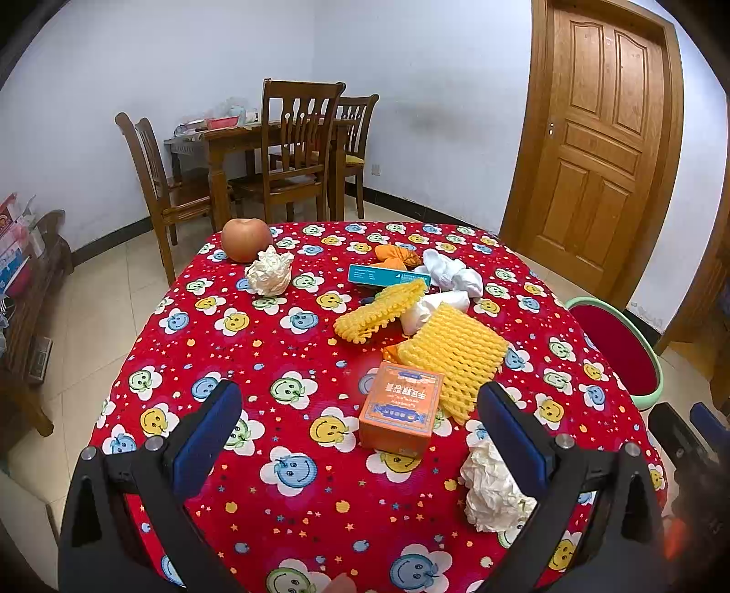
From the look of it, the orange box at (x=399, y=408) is 6 inches from the camera.
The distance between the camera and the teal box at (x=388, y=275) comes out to 12 inches.
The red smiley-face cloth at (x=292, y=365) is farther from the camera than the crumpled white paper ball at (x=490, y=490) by 4 inches.
